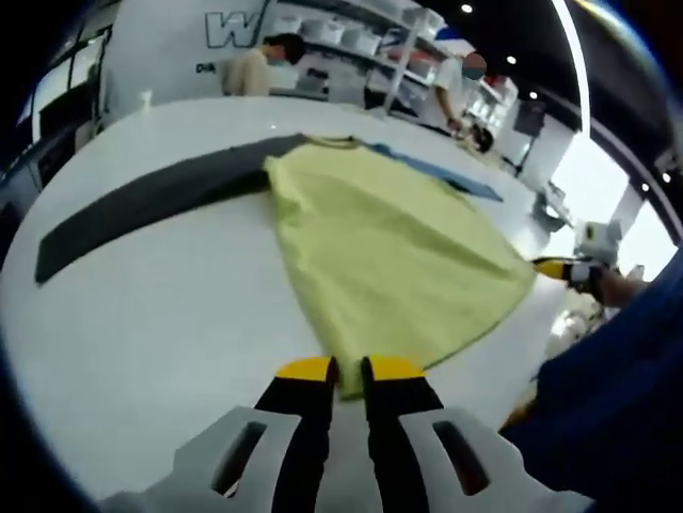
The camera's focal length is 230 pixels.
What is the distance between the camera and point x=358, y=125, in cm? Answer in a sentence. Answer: From where the picture was taken, point x=358, y=125 is about 63.8 cm away.
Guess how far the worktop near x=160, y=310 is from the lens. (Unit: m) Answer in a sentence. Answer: Looking through the camera, the worktop near x=160, y=310 is about 0.109 m away.
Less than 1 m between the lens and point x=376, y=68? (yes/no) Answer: No.
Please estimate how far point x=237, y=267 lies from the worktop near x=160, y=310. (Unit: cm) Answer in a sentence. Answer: The estimated distance from the worktop near x=160, y=310 to point x=237, y=267 is 6.7 cm.
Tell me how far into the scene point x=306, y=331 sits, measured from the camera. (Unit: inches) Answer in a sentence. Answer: The distance from the camera to point x=306, y=331 is 5.3 in.
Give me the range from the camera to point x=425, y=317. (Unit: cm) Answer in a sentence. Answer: From where the picture was taken, point x=425, y=317 is about 16.6 cm away.
